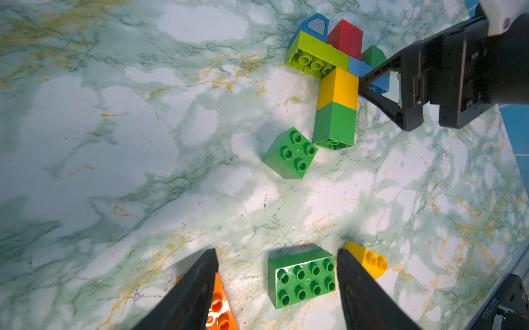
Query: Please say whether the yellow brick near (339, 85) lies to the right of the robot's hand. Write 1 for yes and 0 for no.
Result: 1
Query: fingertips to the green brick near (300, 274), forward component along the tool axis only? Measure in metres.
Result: About 0.043 metres, forward only.
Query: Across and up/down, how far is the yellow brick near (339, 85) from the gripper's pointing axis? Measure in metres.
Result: Go 0.070 metres to the right and 0.061 metres up.
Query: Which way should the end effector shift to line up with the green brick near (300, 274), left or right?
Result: right
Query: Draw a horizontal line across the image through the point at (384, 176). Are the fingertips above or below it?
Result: The fingertips appear below the point at (384, 176) in the image.
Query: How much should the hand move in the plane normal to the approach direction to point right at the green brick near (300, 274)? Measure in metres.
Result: To center the green brick near (300, 274) on the tool axis, the gripper moves 0.026 metres to the right and 0.081 metres down.
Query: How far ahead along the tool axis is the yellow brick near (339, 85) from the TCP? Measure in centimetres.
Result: 14.4 centimetres from the fingertips.
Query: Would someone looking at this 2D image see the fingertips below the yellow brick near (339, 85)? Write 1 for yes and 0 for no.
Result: 1.
